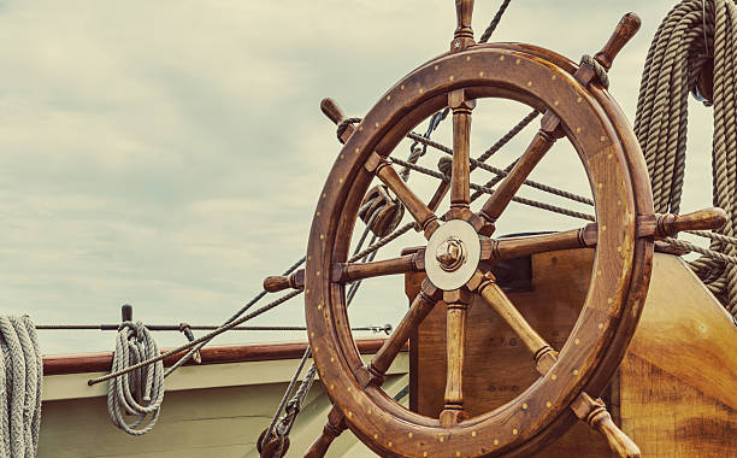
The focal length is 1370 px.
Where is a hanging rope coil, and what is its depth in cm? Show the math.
Position in the image: (135, 382)
Opposite edges: (135, 322), (135, 435)
Size in pixels = 435 - 322 = 113 px
Physical size ≈ 37.6 cm
Distance = focal length · physical size / size in pixels = 1370 · 37.6 / 113 = 455.9 cm
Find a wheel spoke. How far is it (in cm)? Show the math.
Position in the image: (591, 235)
Opposite edges: (483, 252), (724, 216)
Size in pixels = √((724 - 483)² + (252 - 216)²) = 244 px
Physical size ≈ 57.4 cm
Distance = focal length · physical size / size in pixels = 1370 · 57.4 / 244 = 322.3 cm
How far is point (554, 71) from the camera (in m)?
3.323
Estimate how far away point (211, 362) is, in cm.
469.3
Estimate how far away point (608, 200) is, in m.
3.208
